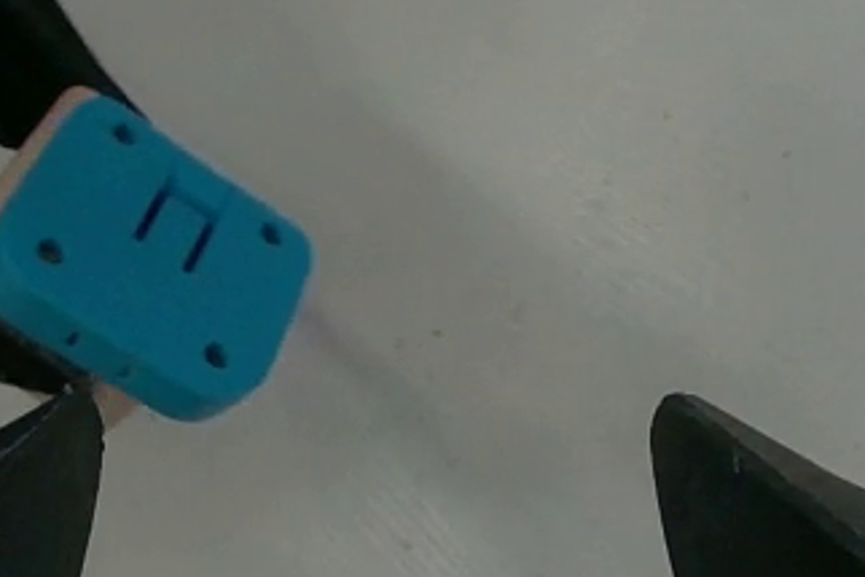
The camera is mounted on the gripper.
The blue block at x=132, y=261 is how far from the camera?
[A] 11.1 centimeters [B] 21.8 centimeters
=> B
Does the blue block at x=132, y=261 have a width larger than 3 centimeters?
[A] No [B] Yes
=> B
